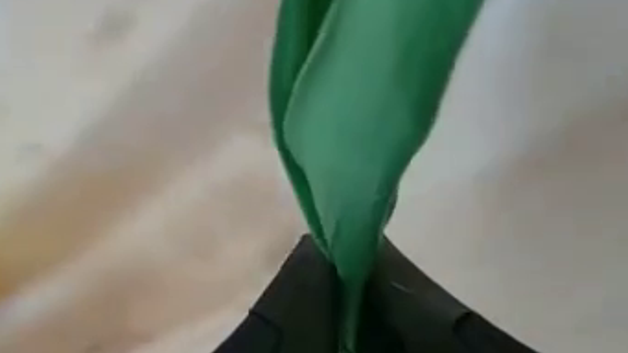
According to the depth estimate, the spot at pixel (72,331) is 272 mm from the camera.
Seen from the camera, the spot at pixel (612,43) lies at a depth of 128 mm.
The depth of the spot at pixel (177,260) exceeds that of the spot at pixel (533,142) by 76 mm.
